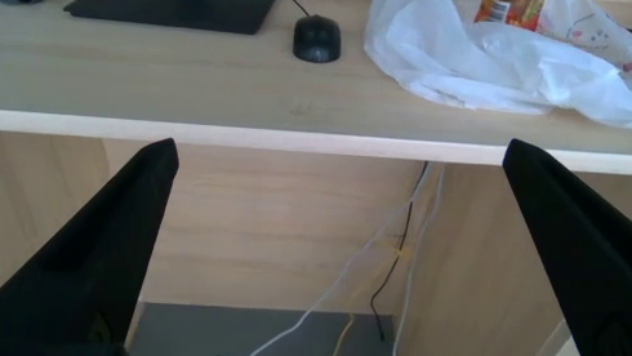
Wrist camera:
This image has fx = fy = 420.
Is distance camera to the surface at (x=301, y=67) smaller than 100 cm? Yep
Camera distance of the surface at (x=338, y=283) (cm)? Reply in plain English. Measured from the camera, the surface at (x=338, y=283) is 114.6 cm away.
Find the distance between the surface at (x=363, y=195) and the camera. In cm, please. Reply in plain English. The surface at (x=363, y=195) sits 95.6 cm from the camera.
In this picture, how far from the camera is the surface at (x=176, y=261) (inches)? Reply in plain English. The z-distance from the camera to the surface at (x=176, y=261) is 43.7 in.
